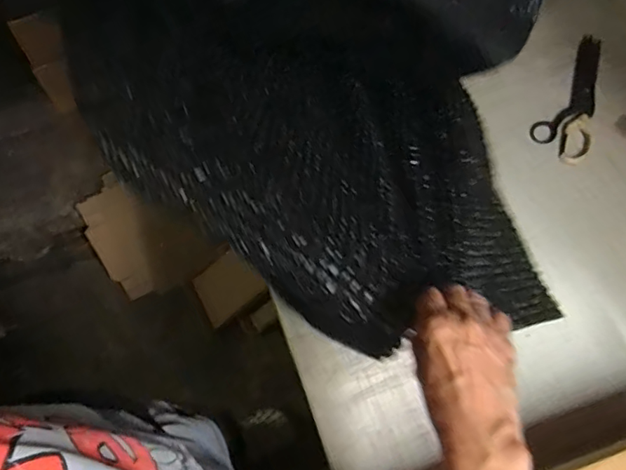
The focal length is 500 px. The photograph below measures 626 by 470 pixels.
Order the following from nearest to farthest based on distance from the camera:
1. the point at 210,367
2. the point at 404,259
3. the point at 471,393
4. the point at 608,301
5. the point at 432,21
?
the point at 471,393, the point at 404,259, the point at 432,21, the point at 608,301, the point at 210,367

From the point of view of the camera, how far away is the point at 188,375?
4.245 feet

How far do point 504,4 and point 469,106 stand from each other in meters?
0.146

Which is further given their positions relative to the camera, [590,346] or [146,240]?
[146,240]

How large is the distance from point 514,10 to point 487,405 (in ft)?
1.323

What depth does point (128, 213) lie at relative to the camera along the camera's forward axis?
1299 mm

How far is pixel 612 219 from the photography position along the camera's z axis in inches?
24.21

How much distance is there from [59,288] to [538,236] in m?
1.244

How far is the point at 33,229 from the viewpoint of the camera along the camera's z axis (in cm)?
132.1

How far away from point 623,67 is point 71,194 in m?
1.247

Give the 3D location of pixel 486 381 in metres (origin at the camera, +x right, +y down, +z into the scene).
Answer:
(0.116, 0.098, 0.330)

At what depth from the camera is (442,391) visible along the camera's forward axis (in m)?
0.330

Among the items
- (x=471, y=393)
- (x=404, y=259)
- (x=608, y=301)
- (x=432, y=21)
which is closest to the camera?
(x=471, y=393)

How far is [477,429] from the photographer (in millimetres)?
312

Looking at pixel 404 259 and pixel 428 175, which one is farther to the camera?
pixel 428 175

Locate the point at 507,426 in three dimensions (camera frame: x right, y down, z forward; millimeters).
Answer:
(124, 122, 315)

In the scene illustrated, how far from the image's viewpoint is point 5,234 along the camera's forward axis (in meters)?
1.319

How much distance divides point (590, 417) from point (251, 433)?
850 mm

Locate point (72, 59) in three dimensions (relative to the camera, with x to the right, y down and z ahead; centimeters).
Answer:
(-22.4, -16.3, 46.1)

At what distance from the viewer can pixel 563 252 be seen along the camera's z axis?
1.974 feet

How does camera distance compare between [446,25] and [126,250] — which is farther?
[126,250]

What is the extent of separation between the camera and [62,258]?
1.360 meters

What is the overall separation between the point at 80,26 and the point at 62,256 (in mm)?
1071
